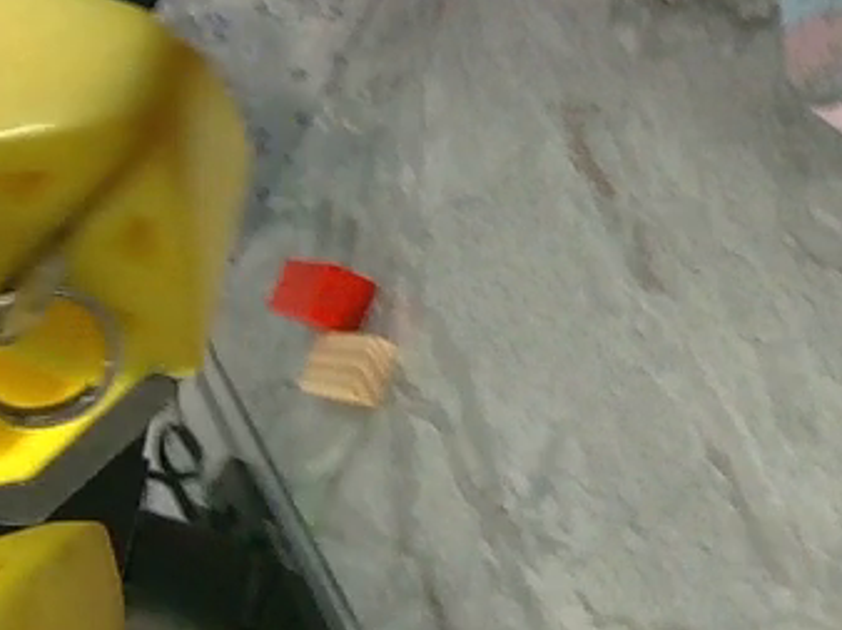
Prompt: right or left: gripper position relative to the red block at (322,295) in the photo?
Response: right

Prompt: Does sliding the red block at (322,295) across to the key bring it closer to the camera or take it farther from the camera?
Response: closer

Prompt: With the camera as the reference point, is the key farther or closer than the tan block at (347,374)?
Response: closer

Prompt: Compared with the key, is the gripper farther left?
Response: no

